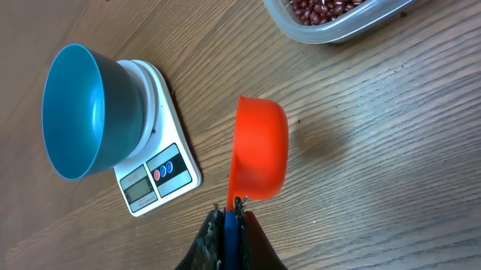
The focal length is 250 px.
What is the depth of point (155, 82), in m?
0.329
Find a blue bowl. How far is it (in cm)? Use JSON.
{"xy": [92, 112], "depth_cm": 37.2}
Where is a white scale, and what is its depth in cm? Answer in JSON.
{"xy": [158, 175], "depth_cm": 33.3}
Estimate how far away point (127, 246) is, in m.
0.401
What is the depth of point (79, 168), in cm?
32.5
